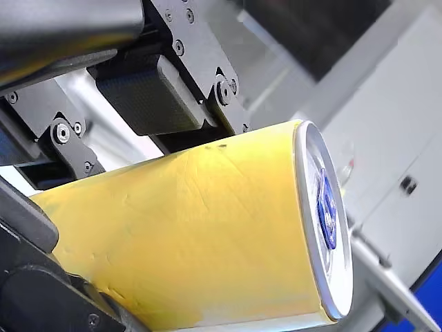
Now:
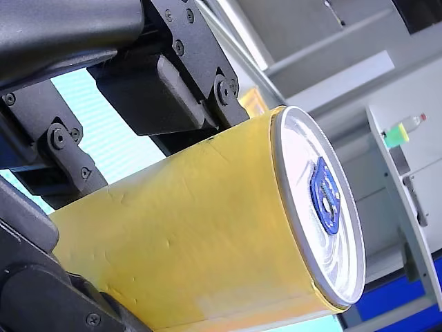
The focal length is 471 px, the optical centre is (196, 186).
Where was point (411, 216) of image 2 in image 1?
[372, 266]
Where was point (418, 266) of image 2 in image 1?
[398, 306]
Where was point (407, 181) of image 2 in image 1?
[357, 233]
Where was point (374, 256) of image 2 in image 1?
[352, 317]
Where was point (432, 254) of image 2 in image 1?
[410, 288]
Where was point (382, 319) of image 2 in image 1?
out of view
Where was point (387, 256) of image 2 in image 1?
[365, 311]
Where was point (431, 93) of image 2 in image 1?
[353, 138]
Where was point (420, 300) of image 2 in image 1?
out of view
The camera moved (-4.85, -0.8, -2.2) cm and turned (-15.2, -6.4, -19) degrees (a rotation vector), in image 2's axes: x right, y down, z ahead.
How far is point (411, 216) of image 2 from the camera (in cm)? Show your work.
Same point in image 1: (372, 266)
Lens distortion: too large to triangulate
Depth by eye ≈ 141.6 cm
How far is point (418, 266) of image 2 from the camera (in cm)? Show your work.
Same point in image 1: (398, 306)
Lens distortion: too large to triangulate
Depth by eye ≈ 148.8 cm
